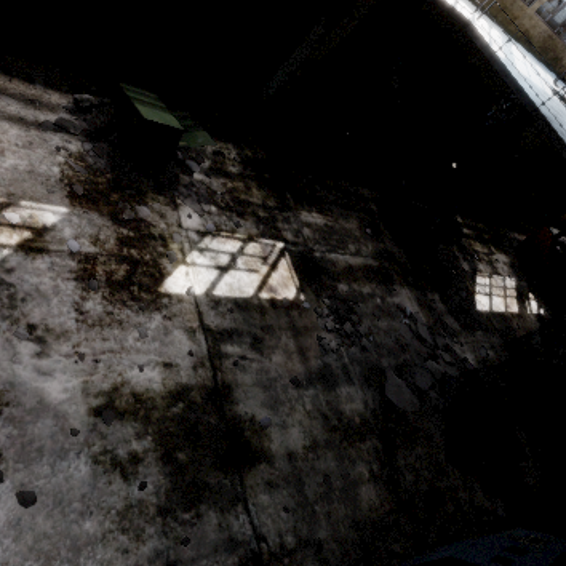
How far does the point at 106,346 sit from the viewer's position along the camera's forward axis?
617 cm

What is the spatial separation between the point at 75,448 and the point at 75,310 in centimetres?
158

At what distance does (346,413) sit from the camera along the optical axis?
8265mm

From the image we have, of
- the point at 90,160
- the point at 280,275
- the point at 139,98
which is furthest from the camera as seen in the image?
the point at 280,275

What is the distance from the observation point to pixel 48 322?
585 cm

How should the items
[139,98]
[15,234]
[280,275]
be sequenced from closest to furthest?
[15,234]
[139,98]
[280,275]

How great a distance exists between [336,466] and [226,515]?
2.02 metres

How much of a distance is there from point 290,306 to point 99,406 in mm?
3758

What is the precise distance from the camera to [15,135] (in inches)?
267

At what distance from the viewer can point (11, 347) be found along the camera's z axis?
5.45 metres

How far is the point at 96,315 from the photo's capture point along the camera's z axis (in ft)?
20.6

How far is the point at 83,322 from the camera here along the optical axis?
20.1ft

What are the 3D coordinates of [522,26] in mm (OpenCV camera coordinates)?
(7953, -8578, 16397)

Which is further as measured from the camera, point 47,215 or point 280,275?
point 280,275

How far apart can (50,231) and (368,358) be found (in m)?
5.71

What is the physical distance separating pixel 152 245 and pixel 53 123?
92.5 inches

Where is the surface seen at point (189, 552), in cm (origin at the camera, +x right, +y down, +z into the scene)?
(-99, 277, 567)

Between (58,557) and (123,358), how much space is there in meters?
2.07

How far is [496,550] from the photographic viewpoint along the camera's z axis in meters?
6.75

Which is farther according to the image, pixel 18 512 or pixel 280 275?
pixel 280 275

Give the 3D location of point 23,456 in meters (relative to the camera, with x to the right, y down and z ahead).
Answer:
(-2.50, 1.63, 5.06)

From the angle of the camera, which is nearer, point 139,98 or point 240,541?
point 240,541

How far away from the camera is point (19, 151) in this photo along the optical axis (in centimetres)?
671
